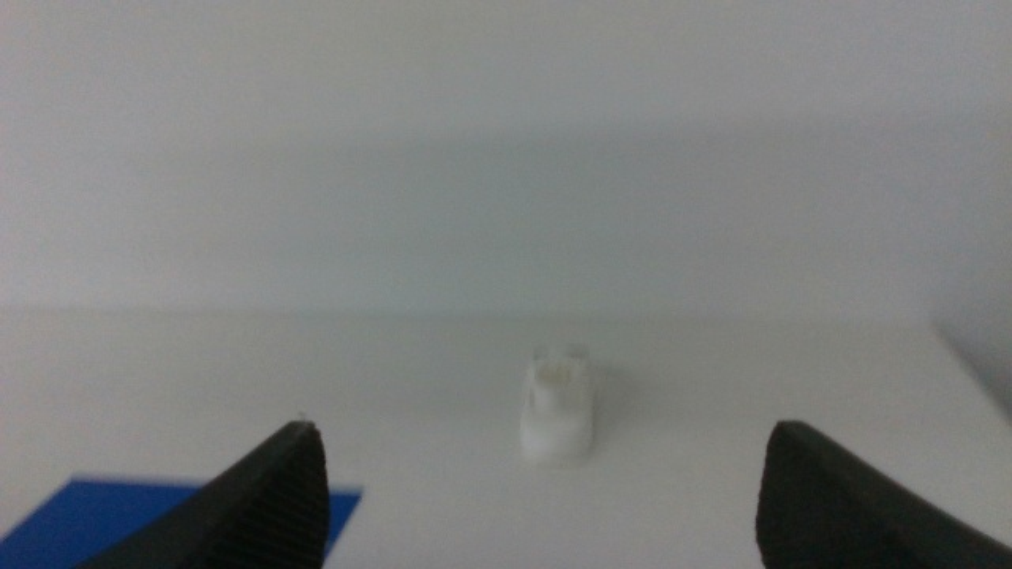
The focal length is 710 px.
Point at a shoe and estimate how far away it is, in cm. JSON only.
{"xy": [560, 408], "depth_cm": 47.9}
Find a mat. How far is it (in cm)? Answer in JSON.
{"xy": [116, 512], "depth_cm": 42.8}
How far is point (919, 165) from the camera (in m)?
0.578
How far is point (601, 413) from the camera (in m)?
0.506
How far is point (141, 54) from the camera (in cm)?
62.6
